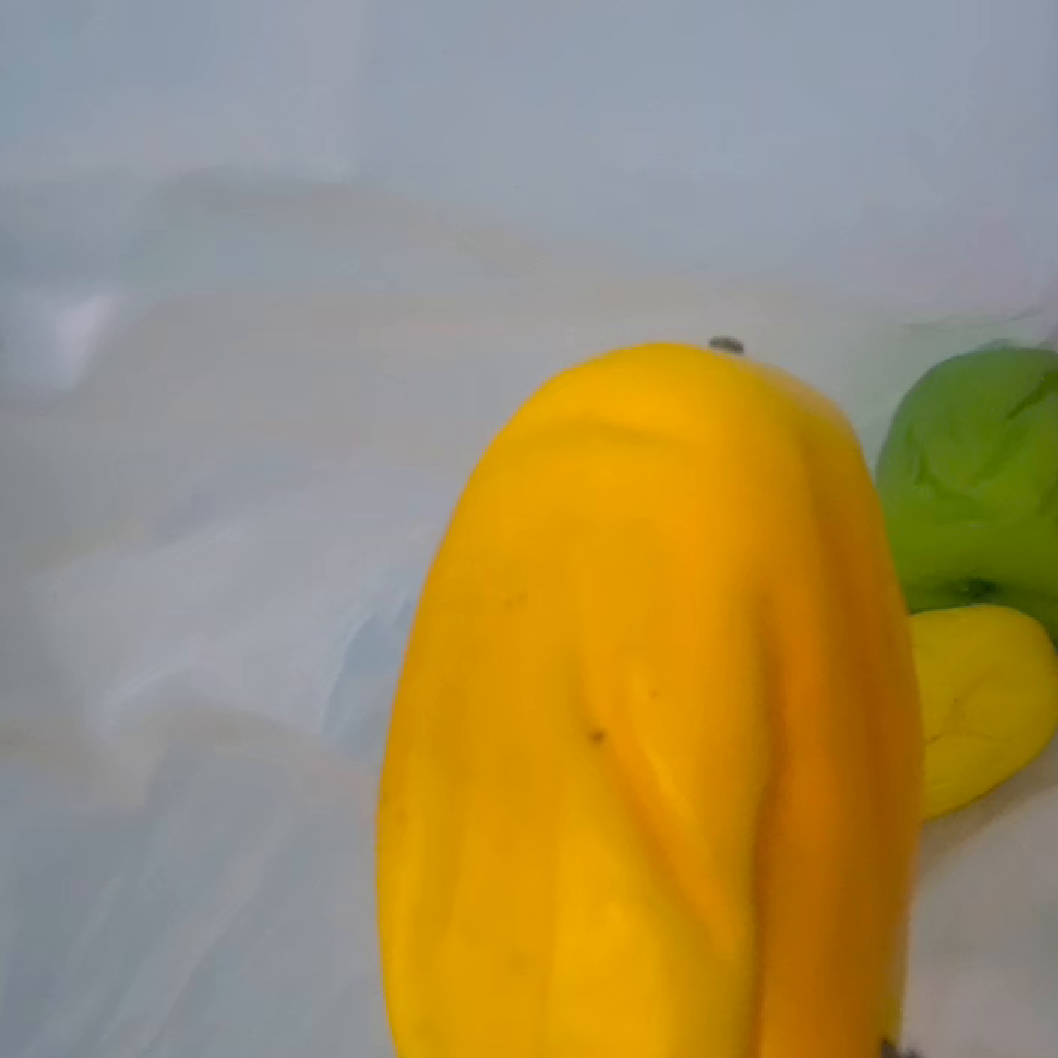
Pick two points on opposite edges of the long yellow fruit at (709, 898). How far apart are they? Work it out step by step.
Physical size ≈ 4.5 cm
Endpoints: (377, 898), (908, 898)
Size in pixels = 908 - 377 = 531 px
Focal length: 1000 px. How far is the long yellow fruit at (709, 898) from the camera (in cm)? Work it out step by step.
Distance = focal length · physical size / size in pixels = 1000 · 4.5 / 531 = 8.5 cm
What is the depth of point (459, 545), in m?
0.093
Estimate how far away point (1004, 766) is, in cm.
22.9
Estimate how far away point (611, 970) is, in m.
0.075
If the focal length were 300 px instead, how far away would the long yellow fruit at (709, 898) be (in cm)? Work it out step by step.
Distance = focal length · physical size / size in pixels = 300 · 4.5 / 531 = 2.5 cm
